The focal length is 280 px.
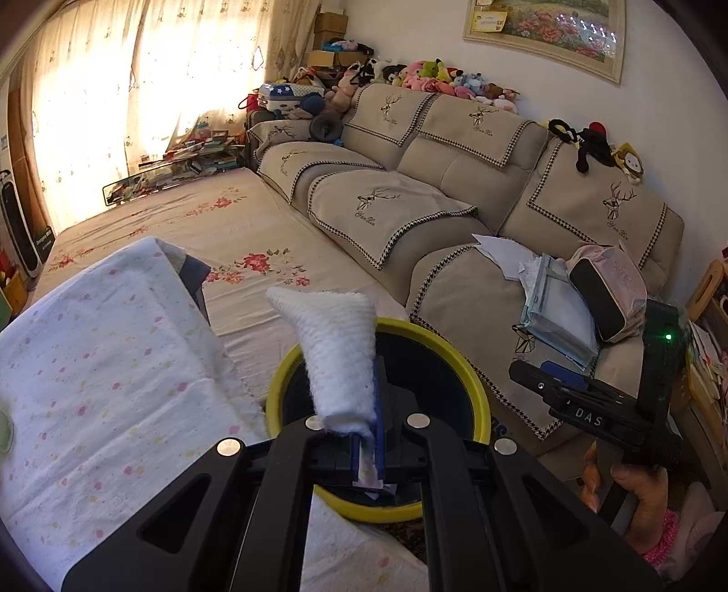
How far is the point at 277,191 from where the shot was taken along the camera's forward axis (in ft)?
5.51

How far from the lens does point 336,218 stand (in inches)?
45.76

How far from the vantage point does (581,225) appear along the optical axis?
85.5cm

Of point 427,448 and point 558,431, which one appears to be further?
point 558,431

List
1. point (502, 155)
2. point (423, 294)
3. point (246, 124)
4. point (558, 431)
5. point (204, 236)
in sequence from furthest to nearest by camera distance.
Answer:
point (246, 124)
point (204, 236)
point (502, 155)
point (423, 294)
point (558, 431)

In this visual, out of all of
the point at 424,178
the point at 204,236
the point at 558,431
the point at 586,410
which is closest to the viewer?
the point at 586,410

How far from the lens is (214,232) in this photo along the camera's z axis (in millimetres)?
1292

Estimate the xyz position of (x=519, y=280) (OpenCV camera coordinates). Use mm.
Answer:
(488, -62, 771)

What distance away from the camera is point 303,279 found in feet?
3.61

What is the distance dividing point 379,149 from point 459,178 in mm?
624

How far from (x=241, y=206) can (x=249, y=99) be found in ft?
4.20

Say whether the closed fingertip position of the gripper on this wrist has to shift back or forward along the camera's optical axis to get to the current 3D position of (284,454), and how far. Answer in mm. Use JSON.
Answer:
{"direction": "back", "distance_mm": 69}

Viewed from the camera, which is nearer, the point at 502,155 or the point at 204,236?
the point at 502,155

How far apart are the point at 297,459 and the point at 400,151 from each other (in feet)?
5.67

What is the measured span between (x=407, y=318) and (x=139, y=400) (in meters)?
0.90

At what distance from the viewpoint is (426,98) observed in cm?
133.7

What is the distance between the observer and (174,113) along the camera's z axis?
161.2 cm

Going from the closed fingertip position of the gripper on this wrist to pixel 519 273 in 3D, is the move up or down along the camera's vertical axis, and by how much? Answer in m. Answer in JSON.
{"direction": "up", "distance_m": 0.119}

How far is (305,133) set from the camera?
1720mm

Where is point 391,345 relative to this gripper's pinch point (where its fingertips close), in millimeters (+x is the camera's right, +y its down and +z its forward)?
(38, 22, 226)

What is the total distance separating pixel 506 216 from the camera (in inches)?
45.17

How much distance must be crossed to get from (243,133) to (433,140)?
1.75 metres

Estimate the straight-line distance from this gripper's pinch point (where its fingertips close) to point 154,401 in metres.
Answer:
0.19

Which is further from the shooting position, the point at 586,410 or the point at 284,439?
the point at 586,410

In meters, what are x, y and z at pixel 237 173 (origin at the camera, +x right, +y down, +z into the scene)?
(-0.986, -1.004, 1.907)

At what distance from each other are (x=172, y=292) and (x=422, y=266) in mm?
757

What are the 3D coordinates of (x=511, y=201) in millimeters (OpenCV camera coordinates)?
(691, -458, 1109)
